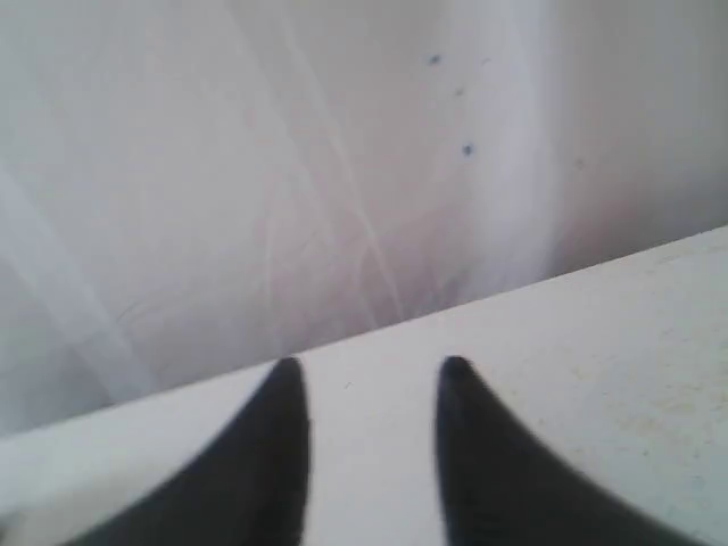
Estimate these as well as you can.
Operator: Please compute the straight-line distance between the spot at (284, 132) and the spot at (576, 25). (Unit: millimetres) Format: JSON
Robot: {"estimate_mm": 306}
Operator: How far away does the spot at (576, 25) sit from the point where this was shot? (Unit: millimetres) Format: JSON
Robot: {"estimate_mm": 554}
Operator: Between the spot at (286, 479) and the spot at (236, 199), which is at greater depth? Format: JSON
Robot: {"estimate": "spot at (236, 199)"}
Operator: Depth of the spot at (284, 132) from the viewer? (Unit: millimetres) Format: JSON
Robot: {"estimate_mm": 570}
